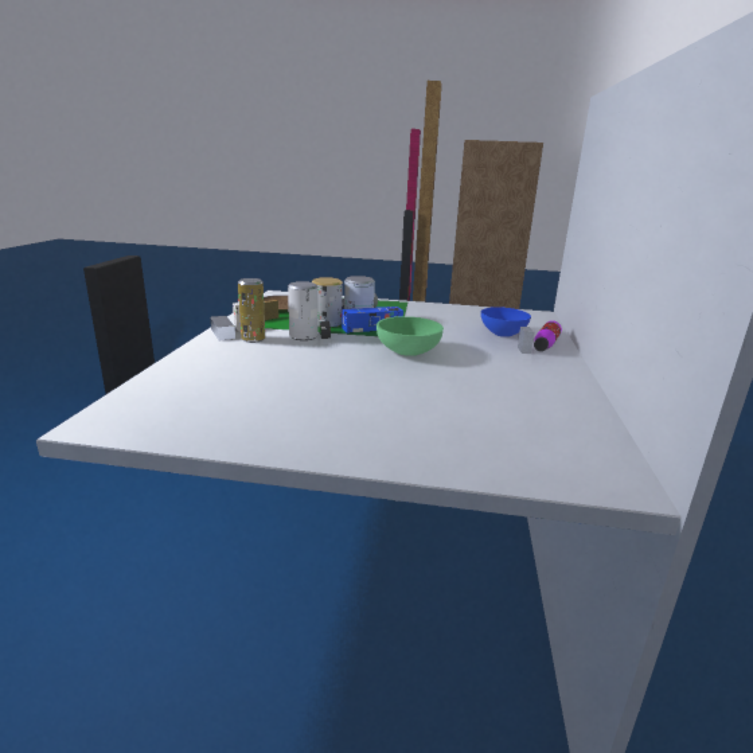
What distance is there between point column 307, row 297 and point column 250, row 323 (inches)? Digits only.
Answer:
5
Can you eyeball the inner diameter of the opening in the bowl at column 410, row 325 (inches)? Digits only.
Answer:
5
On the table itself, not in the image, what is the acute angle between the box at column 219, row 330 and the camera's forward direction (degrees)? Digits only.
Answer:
28
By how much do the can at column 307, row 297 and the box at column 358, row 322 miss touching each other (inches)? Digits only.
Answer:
3
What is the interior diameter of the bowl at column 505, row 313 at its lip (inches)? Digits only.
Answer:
5
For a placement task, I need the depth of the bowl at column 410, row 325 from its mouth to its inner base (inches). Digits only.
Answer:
2
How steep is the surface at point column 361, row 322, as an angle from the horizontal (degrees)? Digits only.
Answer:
90
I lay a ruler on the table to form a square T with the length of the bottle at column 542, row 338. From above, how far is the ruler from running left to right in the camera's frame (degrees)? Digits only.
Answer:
27
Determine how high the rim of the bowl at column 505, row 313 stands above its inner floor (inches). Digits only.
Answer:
2
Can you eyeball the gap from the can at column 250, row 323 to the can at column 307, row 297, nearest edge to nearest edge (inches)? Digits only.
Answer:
2
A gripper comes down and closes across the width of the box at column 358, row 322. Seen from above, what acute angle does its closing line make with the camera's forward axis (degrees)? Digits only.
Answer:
19
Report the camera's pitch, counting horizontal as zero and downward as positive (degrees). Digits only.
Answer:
22
